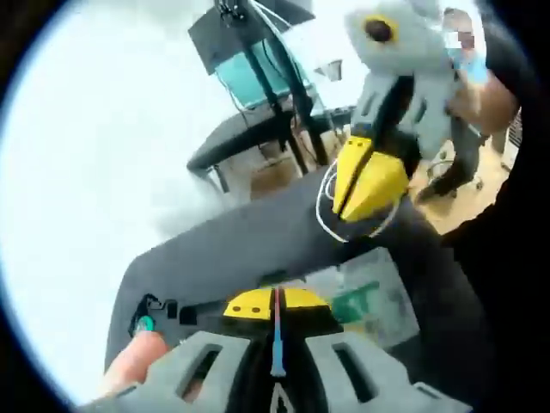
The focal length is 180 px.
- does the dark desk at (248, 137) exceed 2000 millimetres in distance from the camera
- no
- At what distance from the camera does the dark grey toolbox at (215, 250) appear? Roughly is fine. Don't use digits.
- two hundred sixty-two millimetres
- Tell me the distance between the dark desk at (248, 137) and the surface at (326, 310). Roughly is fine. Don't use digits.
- eight hundred seventy-three millimetres
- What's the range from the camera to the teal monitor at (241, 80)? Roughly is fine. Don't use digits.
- six hundred thirty-eight millimetres
